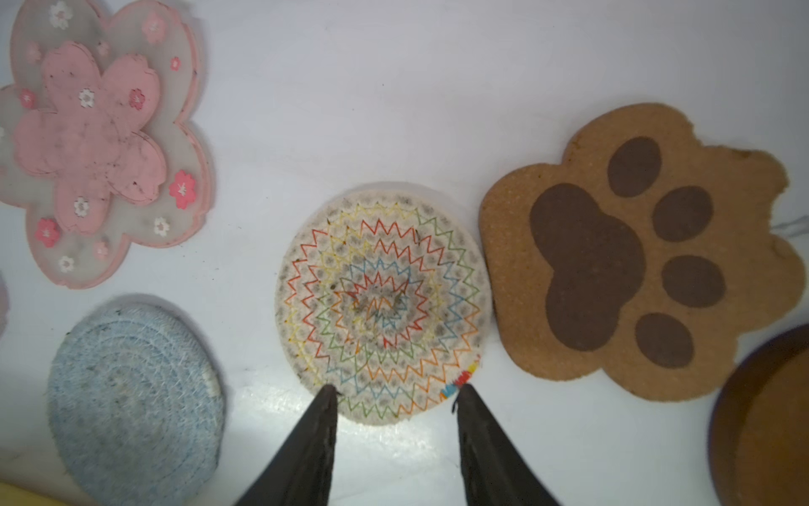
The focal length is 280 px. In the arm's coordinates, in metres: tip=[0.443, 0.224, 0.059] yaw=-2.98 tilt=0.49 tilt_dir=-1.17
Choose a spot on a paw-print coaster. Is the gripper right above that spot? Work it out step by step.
Paw-print coaster: at (634, 245)
Going straight down, the gripper lands at: (400, 358)
Gap right in the image ≈ 0.100 m
Gap up in the image ≈ 0.048 m
Image right, in the arm's axes = (cos(yaw), sin(yaw)) = (cos(-2.98), sin(-2.98)) = (-0.987, -0.161)
Image up, in the arm's axes = (-sin(yaw), cos(yaw)) = (0.161, -0.987)
Move = gap right · image right + gap up · image up = 0.100 · (-0.987, -0.161) + 0.048 · (0.161, -0.987) = (-0.091, -0.063) m
Target = tip + move = (0.443, 0.224) + (-0.091, -0.063) = (0.352, 0.161) m
Length of the move = √((-0.091)² + (-0.063)²) = 0.111 m
Lined up (within 0.02 m)? 0.111 ≥ 0.02, so no
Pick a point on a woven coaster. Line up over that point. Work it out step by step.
Woven coaster: at (380, 302)
Going straight down, the gripper lands at: (400, 358)
Gap right in the image ≈ -0.009 m
Gap up in the image ≈ 0.023 m
Image right, in the arm's axes = (cos(yaw), sin(yaw)) = (cos(-2.98), sin(-2.98)) = (-0.987, -0.161)
Image up, in the arm's axes = (-sin(yaw), cos(yaw)) = (0.161, -0.987)
Move = gap right · image right + gap up · image up = -0.009 · (-0.987, -0.161) + 0.023 · (0.161, -0.987) = (0.013, -0.021) m
Target = tip + move = (0.443, 0.224) + (0.013, -0.021) = (0.456, 0.203) m
Length of the move = √(0.013² + (-0.021)²) = 0.025 m
Lined up before moving (within 0.02 m)? 0.025 ≥ 0.02, so no
